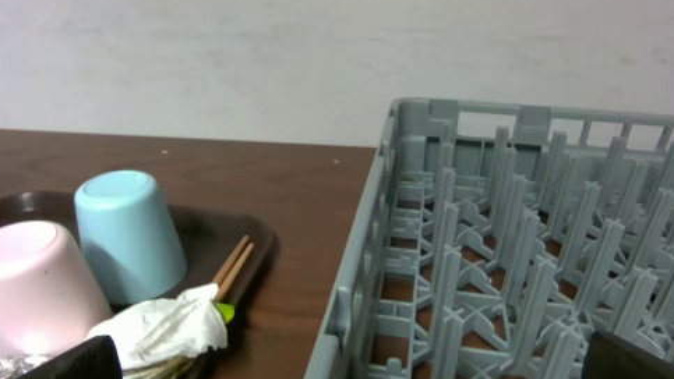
Which is farther away in this picture, the surface at (618, 291) or the surface at (535, 372)? surface at (618, 291)
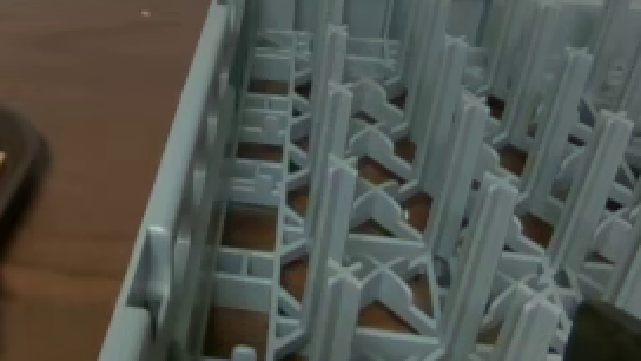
Which is farther away in this picture, the surface at (385, 187) or the surface at (163, 246)? surface at (385, 187)
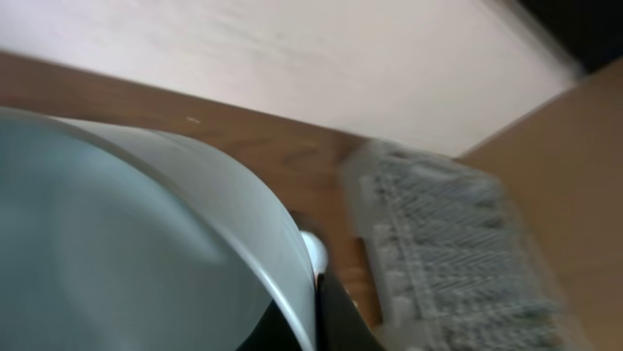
Which is farther away in this picture, the surface at (303, 309) or the surface at (271, 115)? surface at (271, 115)
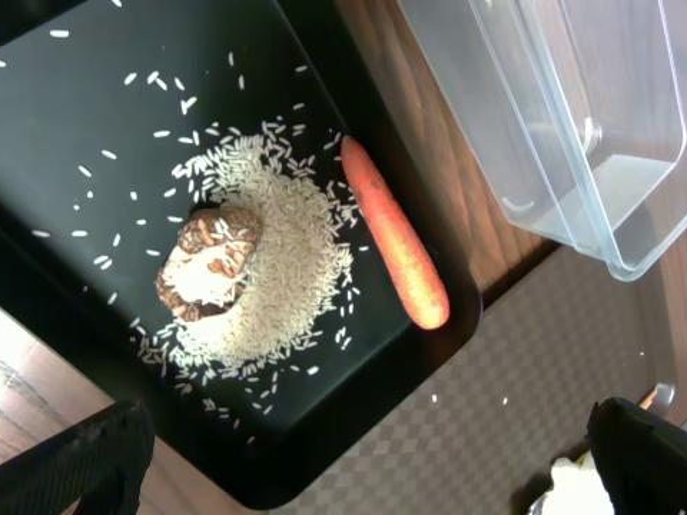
Which is farther away in this picture, the surface at (135, 437) or the surface at (402, 23)? surface at (402, 23)
